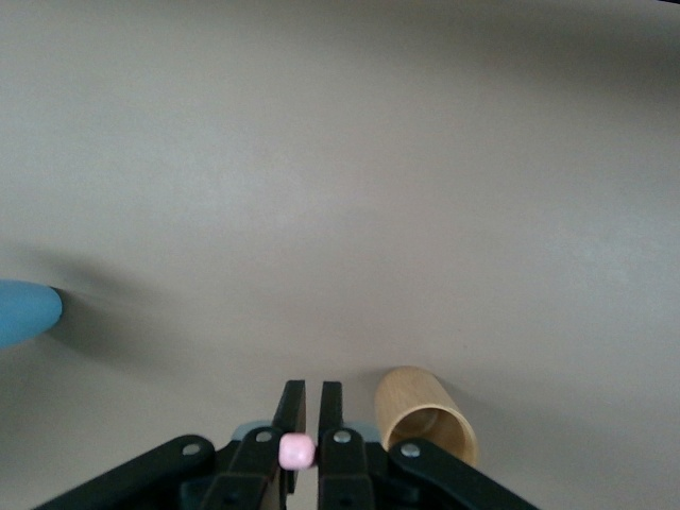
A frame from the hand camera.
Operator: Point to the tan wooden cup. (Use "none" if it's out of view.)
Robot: x=425, y=423
